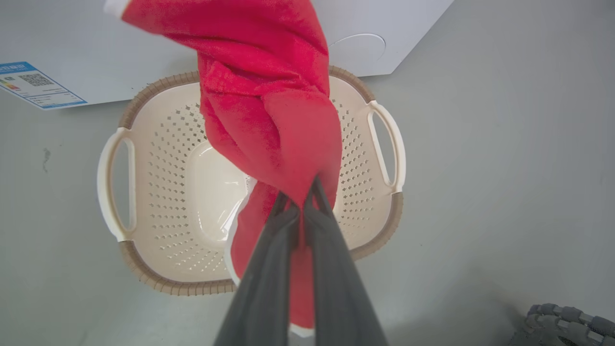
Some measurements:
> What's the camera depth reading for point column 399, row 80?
507 mm
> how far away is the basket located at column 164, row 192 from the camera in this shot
298 mm
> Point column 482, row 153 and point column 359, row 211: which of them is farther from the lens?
point column 482, row 153
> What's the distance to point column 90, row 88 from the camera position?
330 mm
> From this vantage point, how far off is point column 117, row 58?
286 mm
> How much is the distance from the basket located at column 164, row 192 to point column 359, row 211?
266 mm
